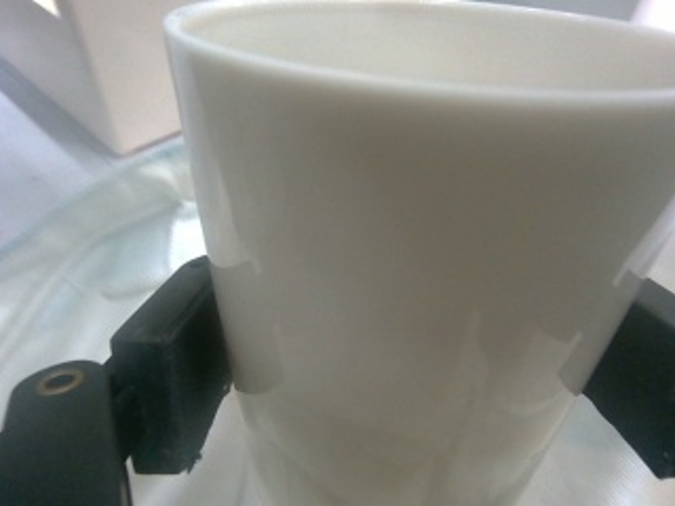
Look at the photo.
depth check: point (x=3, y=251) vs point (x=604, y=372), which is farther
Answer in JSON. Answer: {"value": "point (x=3, y=251)"}
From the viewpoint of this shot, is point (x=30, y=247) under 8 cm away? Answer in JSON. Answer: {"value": false}
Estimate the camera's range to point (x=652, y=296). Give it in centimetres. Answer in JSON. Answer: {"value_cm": 7.5}
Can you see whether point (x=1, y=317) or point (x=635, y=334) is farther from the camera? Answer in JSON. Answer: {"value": "point (x=1, y=317)"}
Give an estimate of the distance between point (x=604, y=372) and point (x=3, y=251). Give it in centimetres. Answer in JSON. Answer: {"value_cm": 17.7}
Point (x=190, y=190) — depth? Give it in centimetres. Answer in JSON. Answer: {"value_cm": 18.6}
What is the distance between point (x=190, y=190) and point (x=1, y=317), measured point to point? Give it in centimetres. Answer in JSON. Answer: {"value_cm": 7.8}
